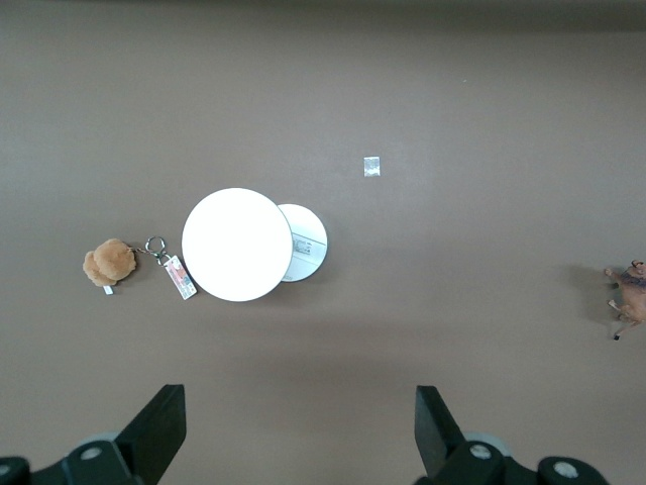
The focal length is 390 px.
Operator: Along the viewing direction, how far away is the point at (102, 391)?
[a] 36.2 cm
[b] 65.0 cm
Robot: [b] 65.0 cm
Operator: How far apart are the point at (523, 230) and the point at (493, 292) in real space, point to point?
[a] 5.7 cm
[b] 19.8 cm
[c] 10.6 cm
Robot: [c] 10.6 cm
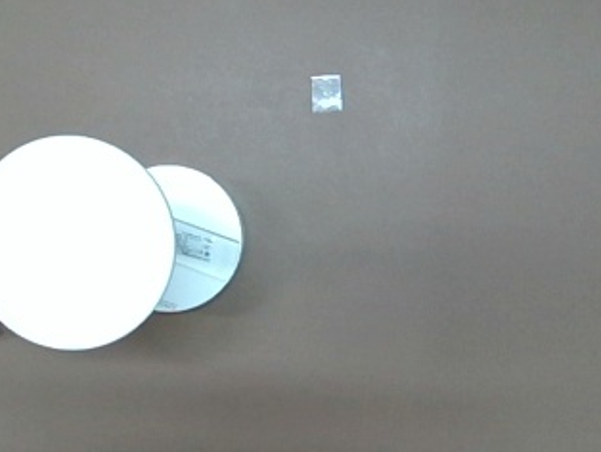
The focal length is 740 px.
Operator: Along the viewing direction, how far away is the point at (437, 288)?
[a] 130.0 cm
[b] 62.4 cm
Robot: [b] 62.4 cm
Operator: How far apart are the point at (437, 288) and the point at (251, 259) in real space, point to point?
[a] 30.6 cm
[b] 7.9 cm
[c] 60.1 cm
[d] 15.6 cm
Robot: [d] 15.6 cm
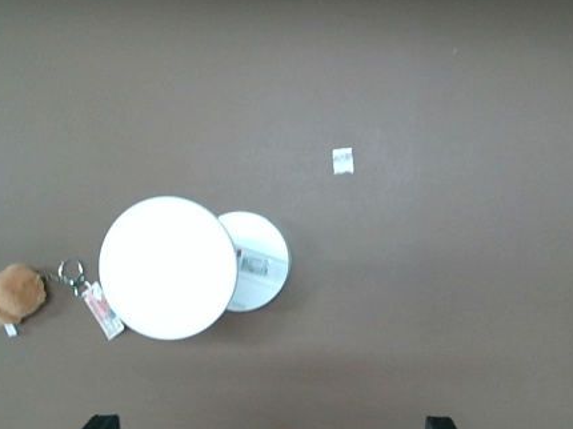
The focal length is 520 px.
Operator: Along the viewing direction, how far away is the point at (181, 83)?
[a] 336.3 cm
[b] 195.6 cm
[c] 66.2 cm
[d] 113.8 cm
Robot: [c] 66.2 cm
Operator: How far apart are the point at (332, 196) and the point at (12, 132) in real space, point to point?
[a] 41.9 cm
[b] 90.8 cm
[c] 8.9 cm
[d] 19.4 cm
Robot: [a] 41.9 cm
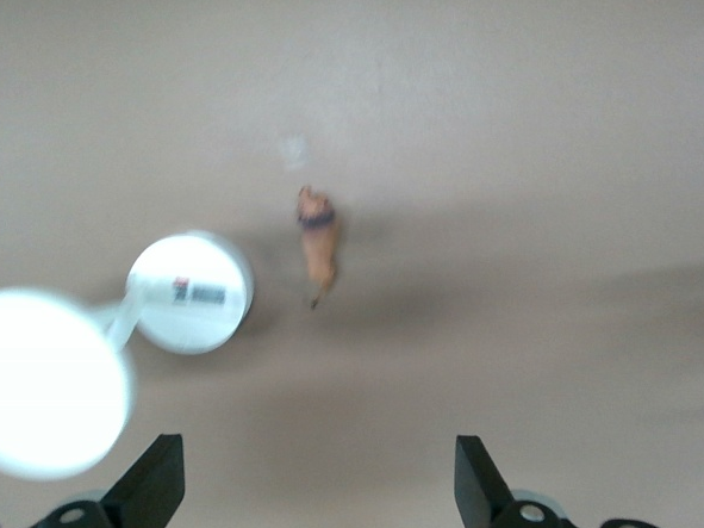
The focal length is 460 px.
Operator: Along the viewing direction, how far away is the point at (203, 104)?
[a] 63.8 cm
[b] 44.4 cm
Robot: [b] 44.4 cm
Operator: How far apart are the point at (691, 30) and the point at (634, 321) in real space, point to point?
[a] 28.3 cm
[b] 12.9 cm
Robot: [a] 28.3 cm
